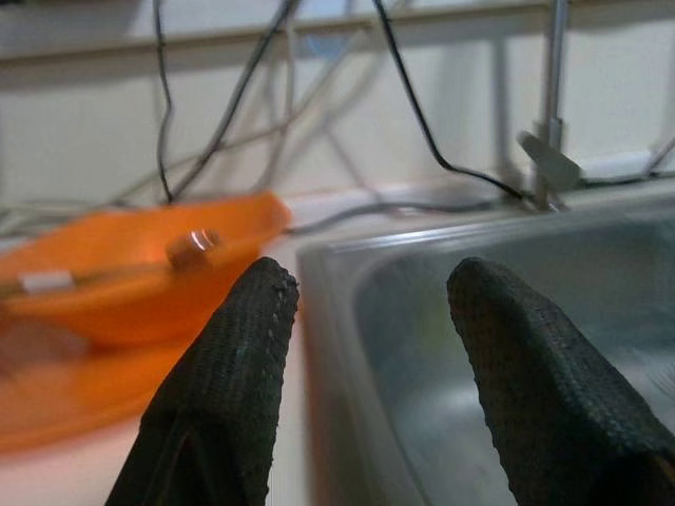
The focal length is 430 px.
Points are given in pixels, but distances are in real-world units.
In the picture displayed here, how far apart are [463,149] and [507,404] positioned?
430 millimetres

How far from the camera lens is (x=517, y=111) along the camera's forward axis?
1.511 ft

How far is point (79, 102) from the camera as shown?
40.1 cm

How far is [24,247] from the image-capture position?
281 millimetres

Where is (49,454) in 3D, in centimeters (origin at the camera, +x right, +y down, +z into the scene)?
(-12.3, 8.5, 17.6)

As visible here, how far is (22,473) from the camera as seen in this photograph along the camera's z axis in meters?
0.17

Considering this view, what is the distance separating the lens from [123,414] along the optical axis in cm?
18.6

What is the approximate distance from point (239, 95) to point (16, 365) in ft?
0.80

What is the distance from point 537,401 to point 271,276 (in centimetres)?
5.5

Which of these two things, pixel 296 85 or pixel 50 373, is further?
pixel 296 85

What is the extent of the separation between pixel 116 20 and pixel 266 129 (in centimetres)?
15.5

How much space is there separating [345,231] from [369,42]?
0.623 ft

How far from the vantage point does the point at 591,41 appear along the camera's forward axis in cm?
44.6

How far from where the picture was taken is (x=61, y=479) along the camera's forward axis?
0.16 meters

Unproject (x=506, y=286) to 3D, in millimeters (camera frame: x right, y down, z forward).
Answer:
(32, 7, 83)

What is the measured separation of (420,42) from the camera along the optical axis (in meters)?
0.43

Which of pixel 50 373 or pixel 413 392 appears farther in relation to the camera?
pixel 413 392

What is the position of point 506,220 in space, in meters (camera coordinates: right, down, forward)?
(0.158, -0.030, 0.411)

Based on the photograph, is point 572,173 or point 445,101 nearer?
point 572,173

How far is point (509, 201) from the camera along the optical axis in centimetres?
46.1

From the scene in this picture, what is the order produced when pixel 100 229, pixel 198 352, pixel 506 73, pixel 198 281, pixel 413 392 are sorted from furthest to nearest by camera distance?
pixel 506 73, pixel 413 392, pixel 100 229, pixel 198 281, pixel 198 352

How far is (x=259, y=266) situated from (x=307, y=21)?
360mm

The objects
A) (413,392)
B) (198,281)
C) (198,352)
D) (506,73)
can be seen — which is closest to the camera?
(198,352)
